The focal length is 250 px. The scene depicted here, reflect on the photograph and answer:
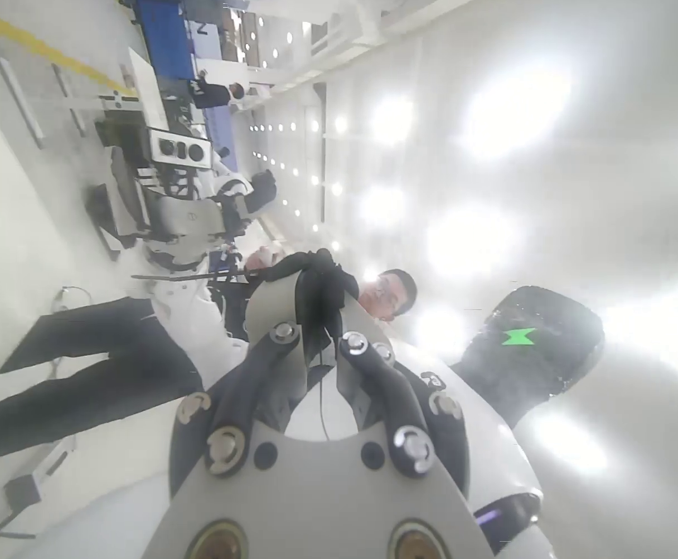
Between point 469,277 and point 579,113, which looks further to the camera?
point 469,277

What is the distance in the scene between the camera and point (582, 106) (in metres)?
3.636

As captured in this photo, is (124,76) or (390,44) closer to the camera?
(124,76)

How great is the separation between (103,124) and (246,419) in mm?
3390

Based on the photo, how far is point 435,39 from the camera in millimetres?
4853

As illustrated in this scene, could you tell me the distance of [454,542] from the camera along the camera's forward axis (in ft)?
0.159

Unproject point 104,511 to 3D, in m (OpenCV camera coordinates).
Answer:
(-0.284, 0.280, 0.286)

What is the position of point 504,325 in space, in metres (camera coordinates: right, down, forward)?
(0.307, 0.086, 0.483)

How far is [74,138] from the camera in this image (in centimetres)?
181.5

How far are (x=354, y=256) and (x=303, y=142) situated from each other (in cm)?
365.1

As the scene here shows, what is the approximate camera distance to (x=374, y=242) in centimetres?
625.1

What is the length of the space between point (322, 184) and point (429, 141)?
3209 mm

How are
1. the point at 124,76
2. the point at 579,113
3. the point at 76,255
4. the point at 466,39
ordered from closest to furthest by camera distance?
1. the point at 76,255
2. the point at 124,76
3. the point at 579,113
4. the point at 466,39

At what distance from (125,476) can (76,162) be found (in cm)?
231.2

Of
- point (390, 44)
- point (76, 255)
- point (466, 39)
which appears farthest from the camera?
point (390, 44)

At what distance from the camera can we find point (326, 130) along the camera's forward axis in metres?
7.056

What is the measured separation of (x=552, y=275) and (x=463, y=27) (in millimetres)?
4556

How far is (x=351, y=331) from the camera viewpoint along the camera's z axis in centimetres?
9.5

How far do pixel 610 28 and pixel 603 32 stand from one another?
5.8cm

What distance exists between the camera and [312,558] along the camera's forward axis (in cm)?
4.7

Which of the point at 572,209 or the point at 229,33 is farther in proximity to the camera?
the point at 229,33

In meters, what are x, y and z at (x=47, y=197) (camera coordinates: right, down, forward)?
(-1.806, -0.509, 1.434)

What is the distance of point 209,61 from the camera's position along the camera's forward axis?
4.907 metres
